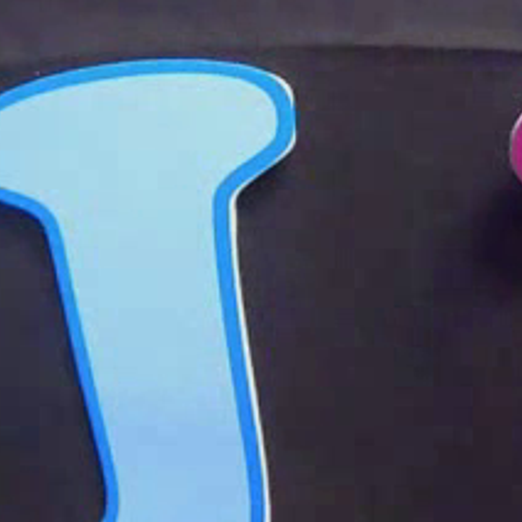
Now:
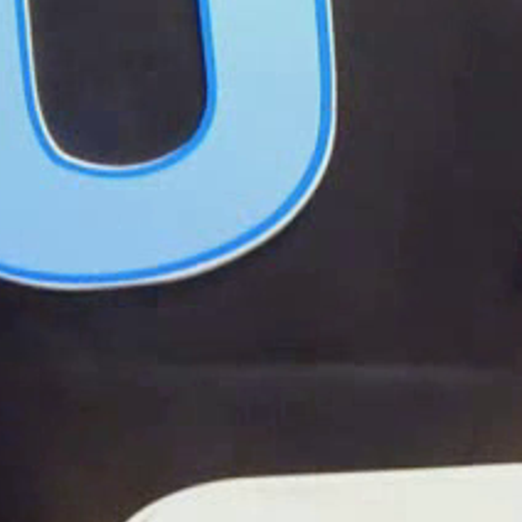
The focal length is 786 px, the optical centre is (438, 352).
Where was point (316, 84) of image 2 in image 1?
[241, 478]
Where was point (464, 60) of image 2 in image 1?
[427, 432]
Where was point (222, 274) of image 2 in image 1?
out of view
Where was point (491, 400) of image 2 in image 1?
out of view
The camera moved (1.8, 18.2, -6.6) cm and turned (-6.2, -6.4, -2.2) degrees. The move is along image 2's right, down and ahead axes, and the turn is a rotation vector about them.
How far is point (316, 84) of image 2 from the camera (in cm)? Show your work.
In image 1: (241, 478)
Lens distortion: too large to triangulate
Estimated depth ≈ 39.8 cm
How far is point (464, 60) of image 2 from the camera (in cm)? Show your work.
In image 1: (427, 432)
Lens distortion: too large to triangulate
Estimated depth ≈ 39.9 cm
